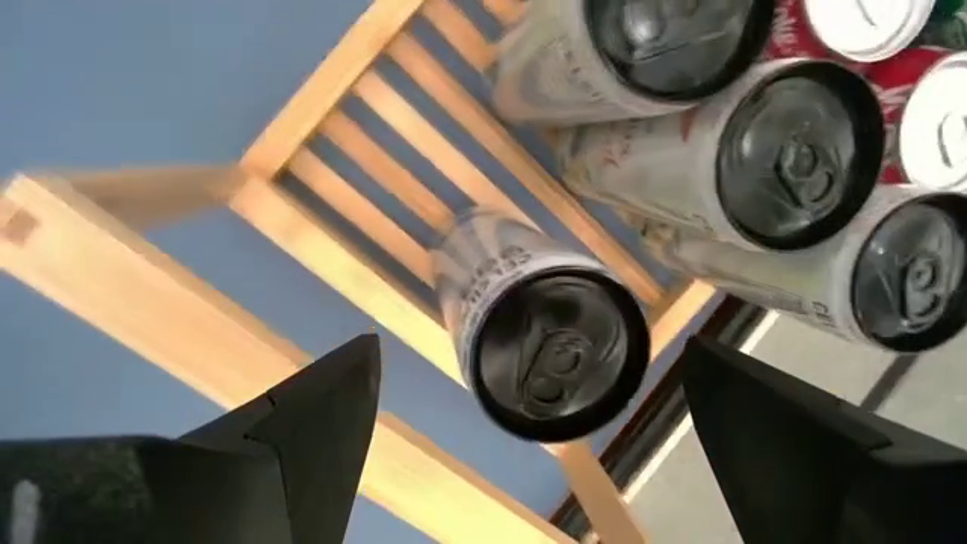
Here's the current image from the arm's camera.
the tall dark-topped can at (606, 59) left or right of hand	Right.
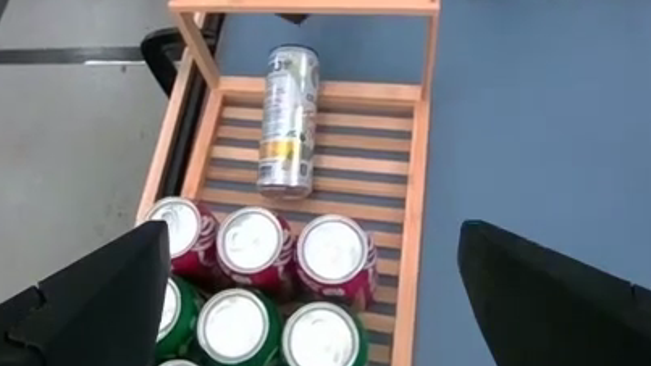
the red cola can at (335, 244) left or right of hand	Right.
